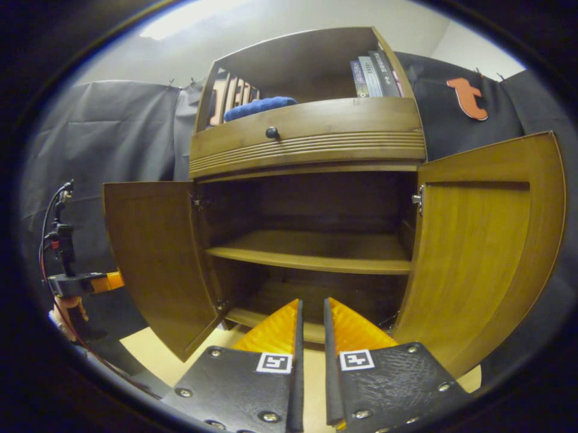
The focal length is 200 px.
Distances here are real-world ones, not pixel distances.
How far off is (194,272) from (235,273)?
0.175 meters

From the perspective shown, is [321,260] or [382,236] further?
[382,236]

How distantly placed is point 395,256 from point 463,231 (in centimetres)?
27.4

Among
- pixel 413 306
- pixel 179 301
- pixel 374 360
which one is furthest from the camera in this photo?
pixel 179 301

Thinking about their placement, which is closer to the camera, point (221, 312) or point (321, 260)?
point (321, 260)

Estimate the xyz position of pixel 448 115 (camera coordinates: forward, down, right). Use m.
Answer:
(0.483, -0.494, 0.640)

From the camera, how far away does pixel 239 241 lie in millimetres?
575

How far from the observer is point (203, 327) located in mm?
441

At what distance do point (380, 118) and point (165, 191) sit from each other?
480 mm

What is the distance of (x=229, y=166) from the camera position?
39.7 centimetres

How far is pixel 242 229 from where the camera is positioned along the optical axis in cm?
65.3

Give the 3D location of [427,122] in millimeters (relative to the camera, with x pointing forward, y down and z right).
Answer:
(540, -440, 544)

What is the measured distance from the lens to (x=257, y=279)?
711 millimetres

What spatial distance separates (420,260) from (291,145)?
0.328 metres

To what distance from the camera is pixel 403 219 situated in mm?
475

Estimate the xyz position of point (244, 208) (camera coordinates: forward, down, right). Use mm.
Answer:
(661, -32, -157)

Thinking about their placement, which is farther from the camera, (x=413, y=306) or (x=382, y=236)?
(x=382, y=236)

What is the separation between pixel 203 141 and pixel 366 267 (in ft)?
1.680

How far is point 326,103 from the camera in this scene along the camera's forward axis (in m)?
0.309

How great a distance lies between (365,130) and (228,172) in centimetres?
29.9

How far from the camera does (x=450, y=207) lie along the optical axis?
0.161 metres

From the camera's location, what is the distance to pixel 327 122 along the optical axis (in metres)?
0.310

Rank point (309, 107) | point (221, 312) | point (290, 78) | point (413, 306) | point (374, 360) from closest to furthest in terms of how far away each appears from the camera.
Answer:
1. point (374, 360)
2. point (413, 306)
3. point (309, 107)
4. point (221, 312)
5. point (290, 78)
